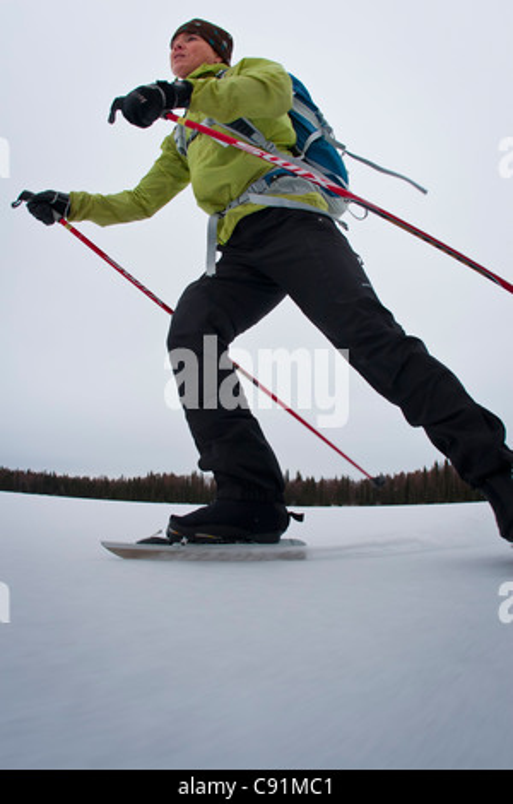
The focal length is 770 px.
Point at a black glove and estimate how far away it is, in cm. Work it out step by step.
Position in the image: (151, 101)
Edges: (110, 117), (190, 89)
Size in the image = sqrt((190 - 110)^2 + (117 - 89)^2) = 85 px
Physical size ≈ 19.4 cm
Depth = focal length * physical size / size in the image = 770 * 19.4 / 85 = 175.7 cm
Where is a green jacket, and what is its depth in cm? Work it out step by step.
Position in the image: (206, 154)
Edges: (96, 223), (291, 86)
Size in the image = sqrt((291 - 96)^2 + (223 - 86)^2) = 238 px
Physical size ≈ 59.6 cm
Depth = focal length * physical size / size in the image = 770 * 59.6 / 238 = 192.8 cm
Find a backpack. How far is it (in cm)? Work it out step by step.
Position in the image: (305, 153)
Edges: (182, 154), (409, 178)
Size in the image = sqrt((409 - 182)^2 + (178 - 154)^2) = 228 px
Physical size ≈ 59.1 cm
Depth = focal length * physical size / size in the image = 770 * 59.1 / 228 = 199.6 cm
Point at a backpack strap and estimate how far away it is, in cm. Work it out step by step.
Position in the image: (267, 199)
Edges: (207, 233), (317, 185)
Size in the image = sqrt((317 - 207)^2 + (233 - 185)^2) = 120 px
Physical size ≈ 29.5 cm
Depth = focal length * physical size / size in the image = 770 * 29.5 / 120 = 189.3 cm
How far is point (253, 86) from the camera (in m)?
1.761
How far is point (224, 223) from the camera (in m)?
1.973
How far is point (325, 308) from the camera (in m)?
1.762
